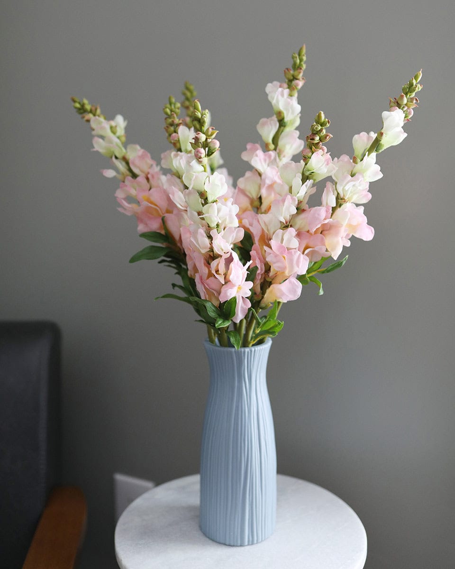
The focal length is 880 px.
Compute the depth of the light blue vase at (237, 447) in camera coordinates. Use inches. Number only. 45.7
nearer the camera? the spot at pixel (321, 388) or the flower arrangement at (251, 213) flower arrangement at (251, 213)
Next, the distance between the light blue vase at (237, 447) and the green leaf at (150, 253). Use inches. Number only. 11.3
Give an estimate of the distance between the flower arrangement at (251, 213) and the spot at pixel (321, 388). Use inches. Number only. 15.0
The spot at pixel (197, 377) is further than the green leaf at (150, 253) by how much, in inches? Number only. 13.1
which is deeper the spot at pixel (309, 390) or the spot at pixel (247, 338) spot at pixel (309, 390)
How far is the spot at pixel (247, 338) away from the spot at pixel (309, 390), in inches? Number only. 10.7
